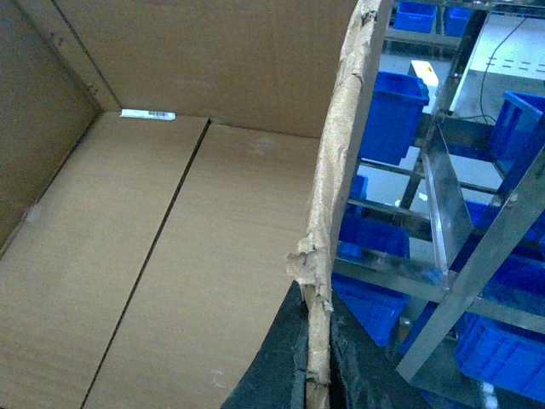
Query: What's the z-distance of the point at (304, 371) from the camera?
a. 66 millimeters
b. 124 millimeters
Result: a
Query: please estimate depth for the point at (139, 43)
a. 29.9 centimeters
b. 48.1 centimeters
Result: a
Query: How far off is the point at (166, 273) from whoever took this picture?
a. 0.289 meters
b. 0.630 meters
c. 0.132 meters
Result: a
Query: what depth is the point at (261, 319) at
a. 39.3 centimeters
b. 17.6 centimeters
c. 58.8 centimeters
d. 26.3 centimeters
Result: d
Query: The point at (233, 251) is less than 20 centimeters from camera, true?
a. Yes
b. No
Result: b
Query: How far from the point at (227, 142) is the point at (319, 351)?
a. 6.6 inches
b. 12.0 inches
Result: b
